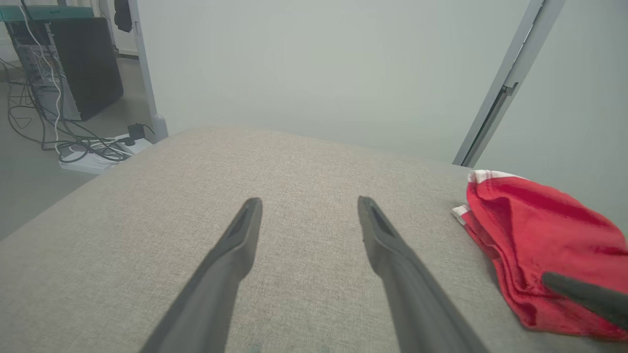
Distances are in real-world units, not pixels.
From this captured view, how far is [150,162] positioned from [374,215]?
1.172ft

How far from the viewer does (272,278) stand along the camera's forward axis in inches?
7.98

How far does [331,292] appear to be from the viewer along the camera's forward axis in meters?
0.197

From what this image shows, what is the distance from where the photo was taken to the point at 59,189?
2.733 feet

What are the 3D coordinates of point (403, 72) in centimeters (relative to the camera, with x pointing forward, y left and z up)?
(63.7, -23.9, 30.4)

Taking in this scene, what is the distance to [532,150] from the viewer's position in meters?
0.693

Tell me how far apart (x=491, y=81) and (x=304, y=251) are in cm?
70.5

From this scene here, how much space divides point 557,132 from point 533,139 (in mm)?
62

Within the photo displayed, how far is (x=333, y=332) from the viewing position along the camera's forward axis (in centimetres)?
17.3

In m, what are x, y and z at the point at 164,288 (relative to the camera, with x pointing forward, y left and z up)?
(0.189, 0.118, -0.082)

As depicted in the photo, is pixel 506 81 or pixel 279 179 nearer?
pixel 279 179

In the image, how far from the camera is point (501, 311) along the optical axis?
19.8cm

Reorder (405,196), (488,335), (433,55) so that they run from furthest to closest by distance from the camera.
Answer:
(433,55), (405,196), (488,335)

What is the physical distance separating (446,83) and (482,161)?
28.2 centimetres

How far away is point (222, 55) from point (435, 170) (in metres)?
0.629

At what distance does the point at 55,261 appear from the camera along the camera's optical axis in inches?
7.86

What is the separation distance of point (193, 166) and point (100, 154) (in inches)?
38.70

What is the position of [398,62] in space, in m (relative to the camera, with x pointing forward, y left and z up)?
(0.627, -0.224, 0.325)

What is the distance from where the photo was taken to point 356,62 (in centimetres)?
63.9

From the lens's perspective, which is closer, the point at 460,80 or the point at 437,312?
the point at 437,312

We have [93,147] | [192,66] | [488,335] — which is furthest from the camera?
[93,147]

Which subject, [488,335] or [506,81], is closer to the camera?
[488,335]

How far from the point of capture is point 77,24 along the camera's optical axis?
109.4 cm
